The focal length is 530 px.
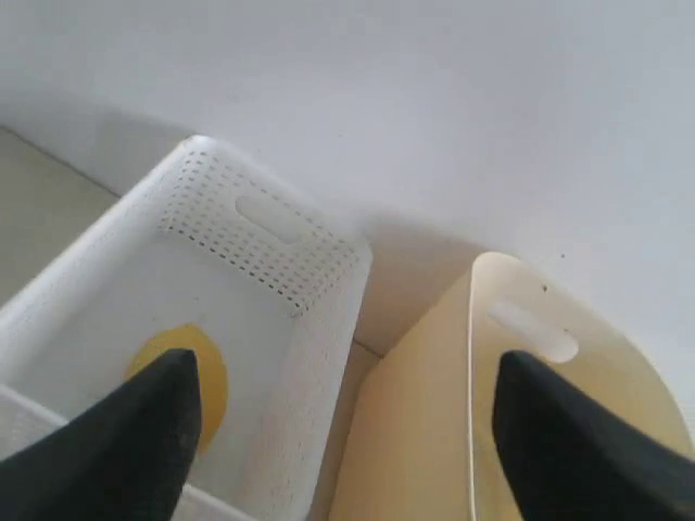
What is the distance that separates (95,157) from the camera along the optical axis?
385 mm

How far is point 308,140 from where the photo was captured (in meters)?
0.34

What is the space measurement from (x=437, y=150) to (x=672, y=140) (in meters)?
0.13

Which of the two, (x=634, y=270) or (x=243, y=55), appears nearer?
(x=243, y=55)

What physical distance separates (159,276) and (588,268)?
28.9cm

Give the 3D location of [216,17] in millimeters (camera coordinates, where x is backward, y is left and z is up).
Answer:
(-309, 74, 127)

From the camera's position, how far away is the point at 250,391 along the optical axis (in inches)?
13.63

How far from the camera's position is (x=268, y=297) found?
40.6 cm

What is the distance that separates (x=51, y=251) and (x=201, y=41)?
6.26 inches

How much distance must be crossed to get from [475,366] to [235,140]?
0.25 metres

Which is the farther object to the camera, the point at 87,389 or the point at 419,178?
the point at 419,178

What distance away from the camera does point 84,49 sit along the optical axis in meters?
0.34

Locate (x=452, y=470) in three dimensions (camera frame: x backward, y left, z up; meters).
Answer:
(-0.230, -0.045, -0.099)

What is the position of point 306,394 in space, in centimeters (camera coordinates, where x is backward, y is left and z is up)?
(-29.7, 2.2, -8.6)

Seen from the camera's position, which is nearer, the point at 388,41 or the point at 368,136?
the point at 388,41

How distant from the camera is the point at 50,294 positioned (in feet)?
0.78

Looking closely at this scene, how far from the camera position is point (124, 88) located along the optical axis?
0.35 m

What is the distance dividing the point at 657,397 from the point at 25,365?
38.0 cm

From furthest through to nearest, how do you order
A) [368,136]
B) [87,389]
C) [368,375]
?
[368,375] → [368,136] → [87,389]

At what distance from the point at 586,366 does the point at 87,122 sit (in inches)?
15.44

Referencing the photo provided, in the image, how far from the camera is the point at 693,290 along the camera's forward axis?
14.06 inches

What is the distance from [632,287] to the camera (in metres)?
0.36

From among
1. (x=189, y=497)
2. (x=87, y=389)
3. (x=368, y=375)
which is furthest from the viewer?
(x=368, y=375)
